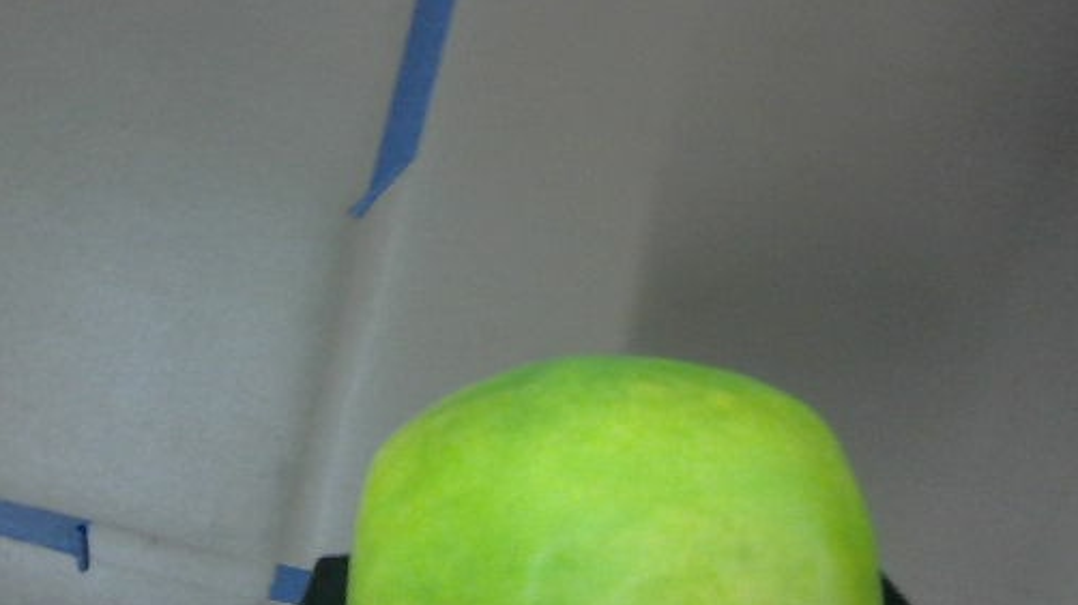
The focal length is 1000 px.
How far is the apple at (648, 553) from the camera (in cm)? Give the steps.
True size ~ 7.4 cm
Opposite edges: (353, 553), (875, 553)
Size in pixels = 875 - 353 = 522 px
Distance from the camera = focal length * true size / size in pixels = 1000 * 7.4 / 522 = 14.2 cm
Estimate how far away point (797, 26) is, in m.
0.258
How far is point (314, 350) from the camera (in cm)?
26.3
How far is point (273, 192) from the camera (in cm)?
26.2
